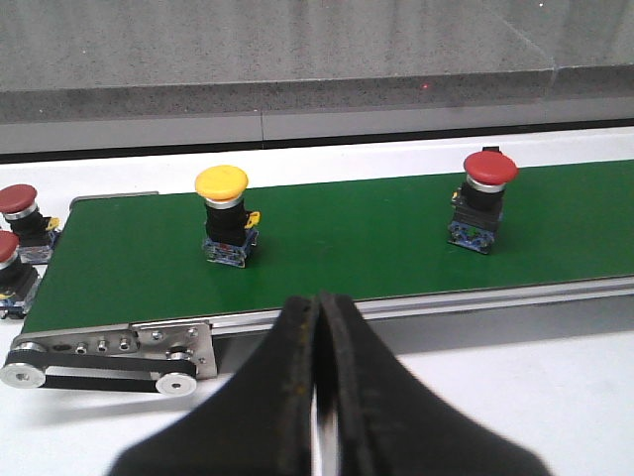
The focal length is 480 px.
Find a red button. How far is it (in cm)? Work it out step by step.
Position in the image: (489, 168)
Edge pixels: (465, 168), (517, 168)
Size in pixels = 517 - 465 = 52 px
Actual size ≈ 3.7 cm
Depth = focal length × actual size / size in pixels = 480 × 3.7 / 52 = 34.2 cm
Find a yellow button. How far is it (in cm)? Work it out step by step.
Position in the image: (221, 182)
Edge pixels: (195, 182), (248, 182)
Size in pixels = 248 - 195 = 53 px
Actual size ≈ 3.6 cm
Depth = focal length × actual size / size in pixels = 480 × 3.6 / 53 = 32.6 cm
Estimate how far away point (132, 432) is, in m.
0.35
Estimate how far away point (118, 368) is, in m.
0.33
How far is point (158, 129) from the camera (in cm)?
61.4
